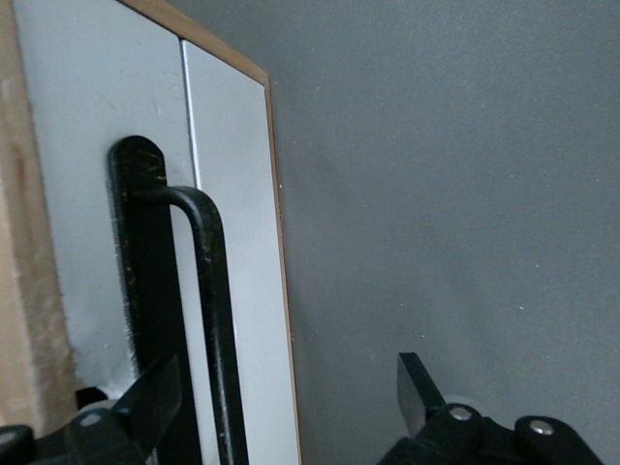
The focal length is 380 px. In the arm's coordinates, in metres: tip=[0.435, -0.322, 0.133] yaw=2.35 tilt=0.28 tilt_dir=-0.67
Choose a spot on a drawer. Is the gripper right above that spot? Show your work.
Drawer: at (87, 212)
Spot straight below the gripper: (350, 291)
Gap right in the image ≈ -0.058 m
Gap up in the image ≈ 0.075 m
Image right, in the arm's axes = (cos(yaw), sin(yaw)) = (cos(2.35), sin(2.35)) = (-0.703, 0.711)
Image up, in the arm's axes = (-sin(yaw), cos(yaw)) = (-0.711, -0.703)
Move = gap right × image right + gap up × image up = -0.058 × (-0.703, 0.711) + 0.075 × (-0.711, -0.703) = (-0.013, -0.094) m
Target = tip + move = (0.435, -0.322) + (-0.013, -0.094) = (0.422, -0.416) m
Length of the move = √((-0.013)² + (-0.094)²) = 0.095 m
Lined up (within 0.02 m)? 0.095 ≥ 0.02, so no
